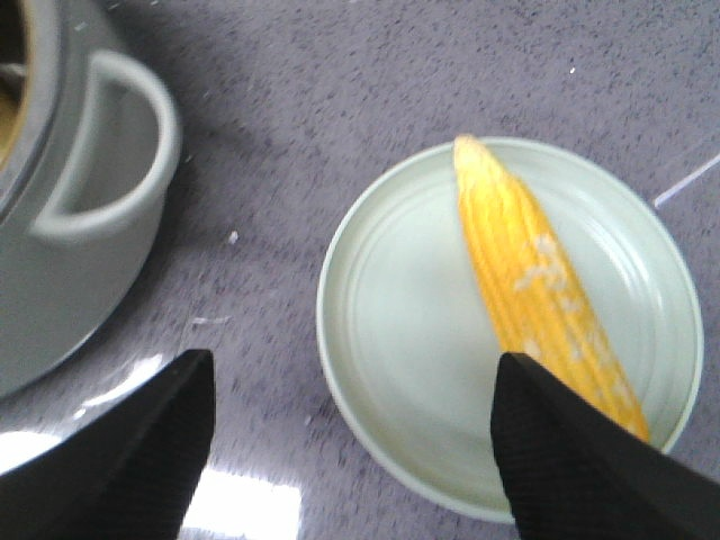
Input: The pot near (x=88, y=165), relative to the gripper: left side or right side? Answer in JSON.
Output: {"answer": "left"}
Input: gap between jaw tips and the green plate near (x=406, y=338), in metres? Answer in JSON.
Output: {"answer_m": 0.180}
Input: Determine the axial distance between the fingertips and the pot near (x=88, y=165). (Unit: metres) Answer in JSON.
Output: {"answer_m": 0.097}
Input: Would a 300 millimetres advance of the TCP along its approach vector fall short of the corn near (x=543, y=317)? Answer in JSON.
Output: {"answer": false}
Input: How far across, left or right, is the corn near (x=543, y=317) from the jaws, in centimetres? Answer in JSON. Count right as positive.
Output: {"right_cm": 8.6}
